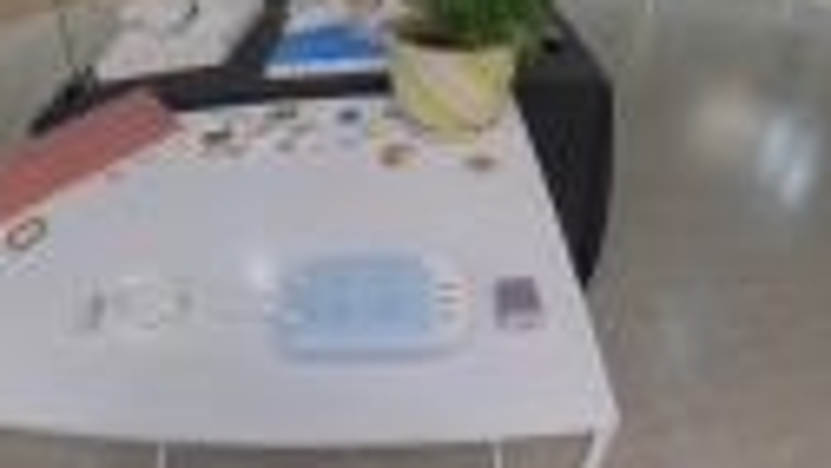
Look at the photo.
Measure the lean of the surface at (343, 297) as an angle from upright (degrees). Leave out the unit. 89
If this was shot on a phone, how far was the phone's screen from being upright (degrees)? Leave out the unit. 37
